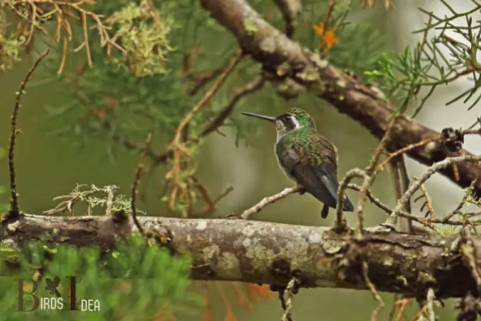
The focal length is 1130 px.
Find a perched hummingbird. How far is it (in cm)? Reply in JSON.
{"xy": [307, 157], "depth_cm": 98.9}
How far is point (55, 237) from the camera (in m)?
0.78
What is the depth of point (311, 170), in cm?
95.6
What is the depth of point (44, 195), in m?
1.25
